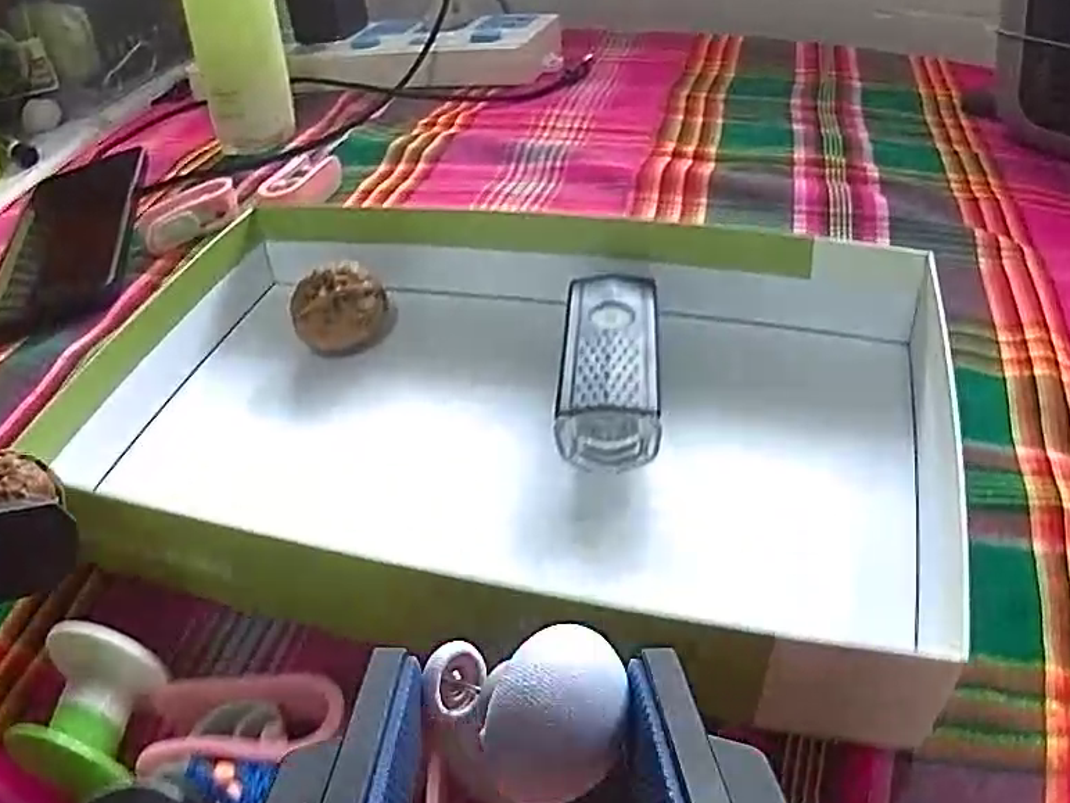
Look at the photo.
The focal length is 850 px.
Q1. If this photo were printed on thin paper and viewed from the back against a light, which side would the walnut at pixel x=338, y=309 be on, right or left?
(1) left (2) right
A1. 2

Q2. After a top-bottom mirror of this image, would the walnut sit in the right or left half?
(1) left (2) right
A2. 1

